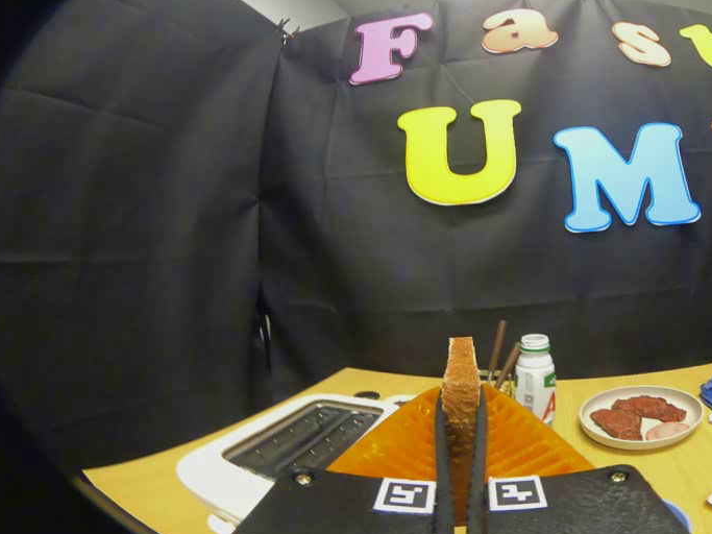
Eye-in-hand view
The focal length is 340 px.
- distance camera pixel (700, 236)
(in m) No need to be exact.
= 0.51
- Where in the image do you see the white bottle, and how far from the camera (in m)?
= (535, 382), 0.38 m
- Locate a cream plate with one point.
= (640, 416)
